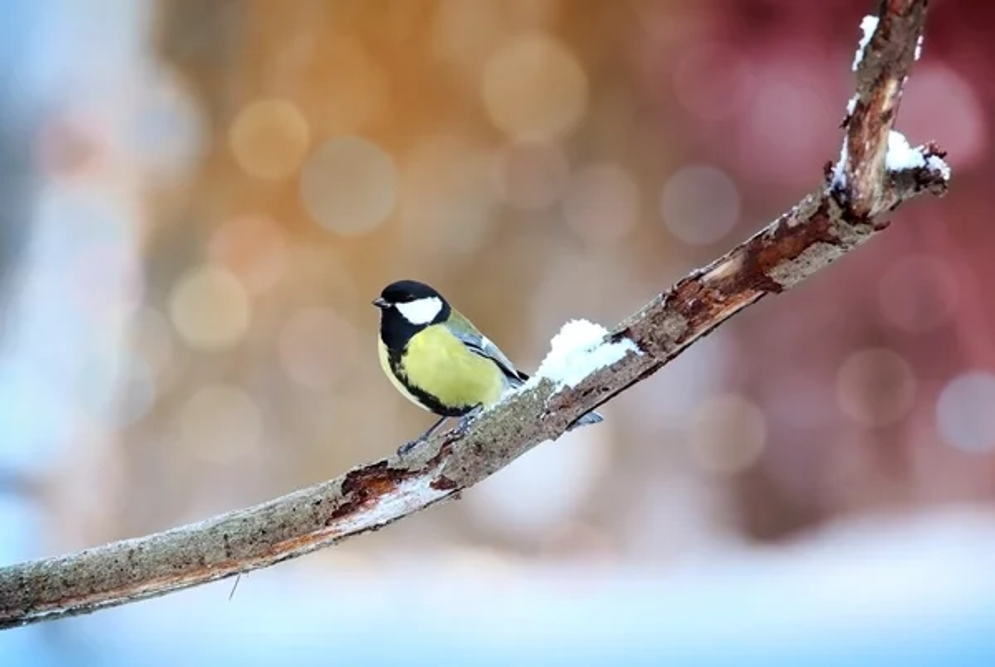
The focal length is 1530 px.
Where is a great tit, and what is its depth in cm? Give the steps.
Location: (441, 357)
Edges: (373, 301), (569, 428)
Span in pixels = √((569 - 373)² + (428 - 301)²) = 234 px
True span ≈ 12.0 cm
Distance = focal length · true span / span in pixels = 1530 · 12.0 / 234 = 78.5 cm
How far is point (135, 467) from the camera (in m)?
1.085
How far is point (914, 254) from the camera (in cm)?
106.4
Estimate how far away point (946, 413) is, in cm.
104.4
